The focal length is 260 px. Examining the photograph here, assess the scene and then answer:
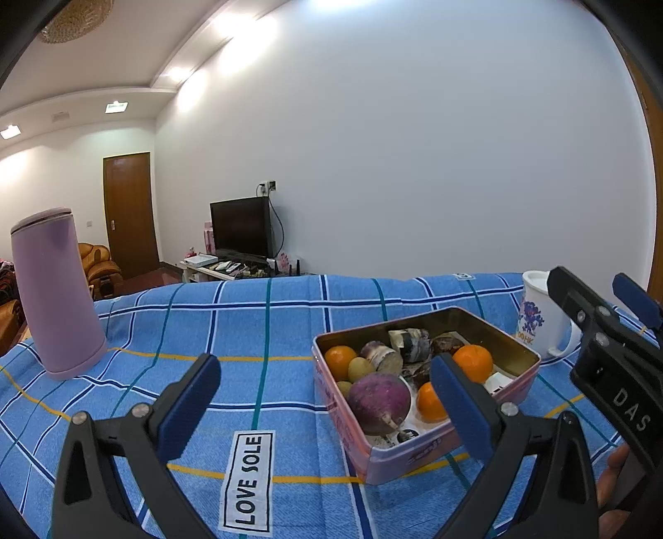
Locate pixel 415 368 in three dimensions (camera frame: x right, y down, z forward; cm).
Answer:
(10.4, 9.6, 26.3)

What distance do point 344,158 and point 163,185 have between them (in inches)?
129.25

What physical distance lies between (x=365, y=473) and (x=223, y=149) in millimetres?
2558

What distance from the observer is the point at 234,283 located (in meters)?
0.371

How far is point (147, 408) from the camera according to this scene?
2.39 inches

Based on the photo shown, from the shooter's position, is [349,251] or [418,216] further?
[349,251]

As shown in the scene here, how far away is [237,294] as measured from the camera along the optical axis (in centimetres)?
35.2

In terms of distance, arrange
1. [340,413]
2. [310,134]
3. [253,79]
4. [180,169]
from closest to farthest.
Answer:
1. [340,413]
2. [310,134]
3. [253,79]
4. [180,169]

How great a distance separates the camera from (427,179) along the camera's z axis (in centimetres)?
112.5

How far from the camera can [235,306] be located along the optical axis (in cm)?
33.8

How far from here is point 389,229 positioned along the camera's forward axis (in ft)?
4.382

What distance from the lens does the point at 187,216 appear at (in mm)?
2780

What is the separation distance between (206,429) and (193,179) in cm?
303.5

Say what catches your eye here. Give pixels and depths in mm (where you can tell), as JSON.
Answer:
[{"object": "white printed mug", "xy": [539, 319], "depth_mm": 233}, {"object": "round purple fruit", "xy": [379, 400], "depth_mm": 170}, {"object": "pink tin", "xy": [398, 456], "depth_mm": 127}, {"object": "tall lilac flask", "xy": [58, 294]}]

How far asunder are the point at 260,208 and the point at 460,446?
1.781m

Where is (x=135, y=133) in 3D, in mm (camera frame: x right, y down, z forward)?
(-3230, -2575, 2846)

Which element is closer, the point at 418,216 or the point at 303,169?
the point at 418,216

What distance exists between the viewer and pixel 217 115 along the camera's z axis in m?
1.973
